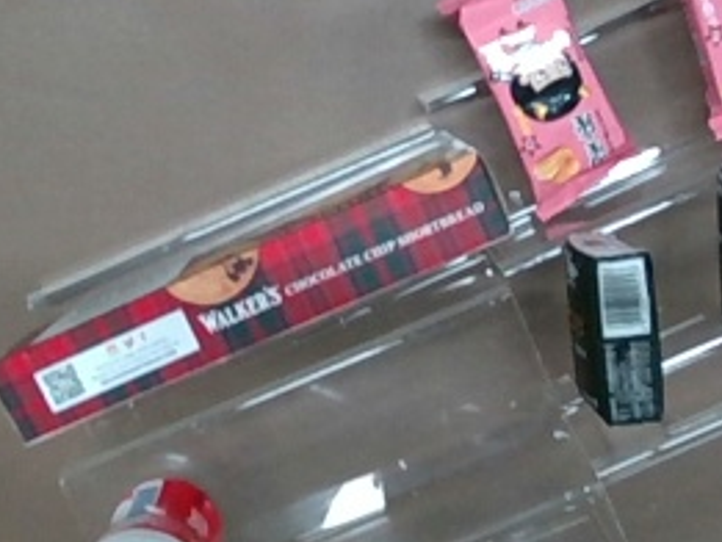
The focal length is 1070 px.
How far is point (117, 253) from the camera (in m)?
0.580
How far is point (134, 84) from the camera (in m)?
0.570
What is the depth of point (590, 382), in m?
0.460
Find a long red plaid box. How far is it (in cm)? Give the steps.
Location: (408, 228)
Opposite edges: (3, 401), (493, 188)
Apparent span = √((493 - 3)² + (401 - 188)²) = 534 px
Actual span ≈ 23.7 cm
Depth = focal length · actual span / apparent span = 1070 · 23.7 / 534 = 47.5 cm
